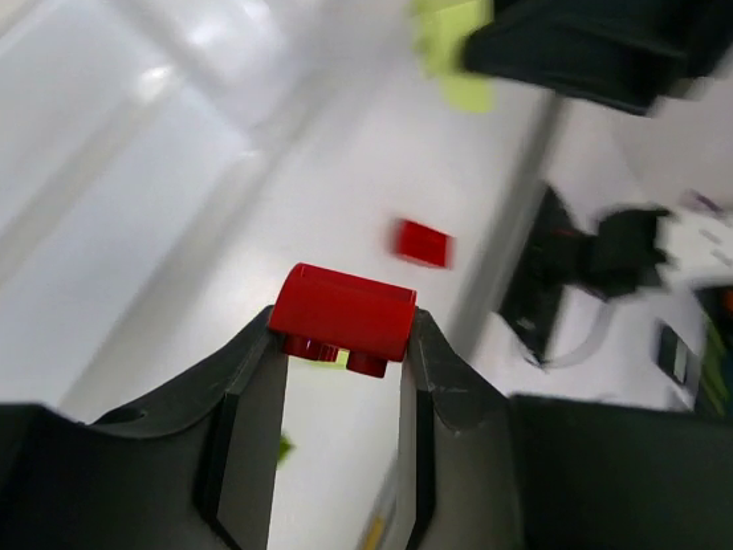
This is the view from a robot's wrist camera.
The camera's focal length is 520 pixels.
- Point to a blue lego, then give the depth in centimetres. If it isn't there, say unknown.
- unknown
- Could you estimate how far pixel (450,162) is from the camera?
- 53.0 cm
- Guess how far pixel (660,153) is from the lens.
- 77.8 cm
